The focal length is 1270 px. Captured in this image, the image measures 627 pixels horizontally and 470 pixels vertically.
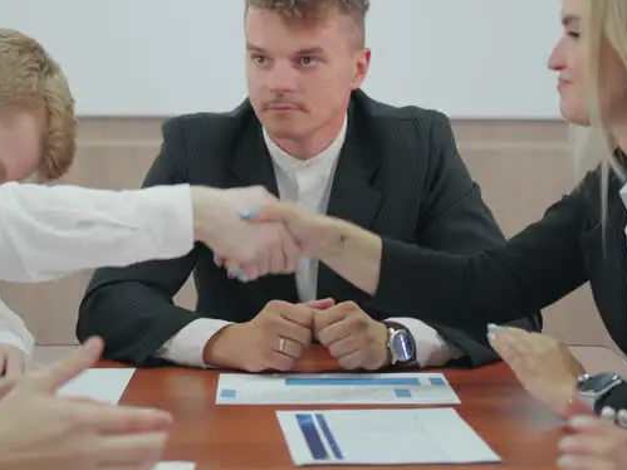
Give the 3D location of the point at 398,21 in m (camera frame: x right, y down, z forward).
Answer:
(0.28, -0.69, 4.08)

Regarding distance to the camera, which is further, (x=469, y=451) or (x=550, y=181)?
(x=550, y=181)

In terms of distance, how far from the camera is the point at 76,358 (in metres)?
1.38

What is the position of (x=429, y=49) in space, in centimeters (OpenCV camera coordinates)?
(37, -60, 409)

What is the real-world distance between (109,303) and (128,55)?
1.77 meters

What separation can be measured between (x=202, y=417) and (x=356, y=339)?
1.59 ft

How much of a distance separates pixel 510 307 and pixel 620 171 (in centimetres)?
36

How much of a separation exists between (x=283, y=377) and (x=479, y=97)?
213cm

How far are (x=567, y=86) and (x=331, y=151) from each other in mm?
878

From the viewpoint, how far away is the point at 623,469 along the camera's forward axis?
3.83 feet

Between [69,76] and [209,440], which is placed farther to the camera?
[69,76]

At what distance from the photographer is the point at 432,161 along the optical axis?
115 inches

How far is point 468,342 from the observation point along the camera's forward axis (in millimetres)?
2348

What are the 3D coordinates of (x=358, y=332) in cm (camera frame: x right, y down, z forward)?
(8, 17, 226)

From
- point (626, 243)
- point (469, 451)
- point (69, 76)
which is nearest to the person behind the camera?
point (469, 451)

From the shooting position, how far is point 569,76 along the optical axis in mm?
2117

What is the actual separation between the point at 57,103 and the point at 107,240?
1.44 feet

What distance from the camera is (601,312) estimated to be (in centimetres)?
221

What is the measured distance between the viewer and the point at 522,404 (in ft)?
6.40

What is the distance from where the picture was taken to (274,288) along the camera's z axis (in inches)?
110

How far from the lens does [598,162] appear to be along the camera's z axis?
216 centimetres

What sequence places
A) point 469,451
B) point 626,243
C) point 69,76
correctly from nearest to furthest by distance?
point 469,451 → point 626,243 → point 69,76

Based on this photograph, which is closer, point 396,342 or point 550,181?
point 396,342
